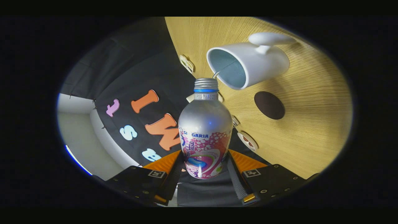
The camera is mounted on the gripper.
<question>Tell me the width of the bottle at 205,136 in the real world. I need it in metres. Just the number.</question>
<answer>0.057</answer>
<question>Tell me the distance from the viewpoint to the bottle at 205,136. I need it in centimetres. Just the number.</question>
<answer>9.4</answer>
